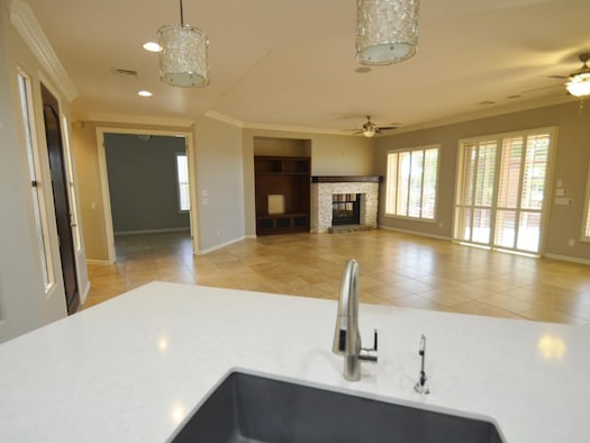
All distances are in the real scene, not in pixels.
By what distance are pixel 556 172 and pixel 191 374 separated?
6.48 meters

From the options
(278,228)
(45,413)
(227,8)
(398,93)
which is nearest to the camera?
(45,413)

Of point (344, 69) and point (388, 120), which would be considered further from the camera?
point (388, 120)

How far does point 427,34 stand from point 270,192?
5658mm

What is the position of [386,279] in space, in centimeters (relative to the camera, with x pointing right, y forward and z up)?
(128, 433, -83)

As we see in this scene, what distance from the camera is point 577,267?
15.9 ft

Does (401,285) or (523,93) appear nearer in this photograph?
(401,285)

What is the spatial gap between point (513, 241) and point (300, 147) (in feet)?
17.2

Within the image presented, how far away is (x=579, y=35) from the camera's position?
3.02 m

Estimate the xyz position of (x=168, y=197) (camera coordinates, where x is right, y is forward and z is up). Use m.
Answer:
(-3.61, 8.29, 0.68)

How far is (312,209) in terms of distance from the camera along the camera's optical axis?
8.06 m

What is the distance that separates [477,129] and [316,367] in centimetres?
694

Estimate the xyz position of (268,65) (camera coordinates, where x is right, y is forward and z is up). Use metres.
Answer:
(-0.33, 3.52, 1.83)

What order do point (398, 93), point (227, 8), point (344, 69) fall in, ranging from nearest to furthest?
1. point (227, 8)
2. point (344, 69)
3. point (398, 93)

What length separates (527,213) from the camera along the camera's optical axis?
560 centimetres

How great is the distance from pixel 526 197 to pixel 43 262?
7.04m

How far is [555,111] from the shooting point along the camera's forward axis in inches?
204

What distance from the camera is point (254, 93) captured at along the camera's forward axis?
15.4ft

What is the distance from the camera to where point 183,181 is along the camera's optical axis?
27.8 ft

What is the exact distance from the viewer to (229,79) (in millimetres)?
3513

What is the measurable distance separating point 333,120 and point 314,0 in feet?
16.7

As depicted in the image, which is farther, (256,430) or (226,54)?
(226,54)

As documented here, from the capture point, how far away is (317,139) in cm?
811
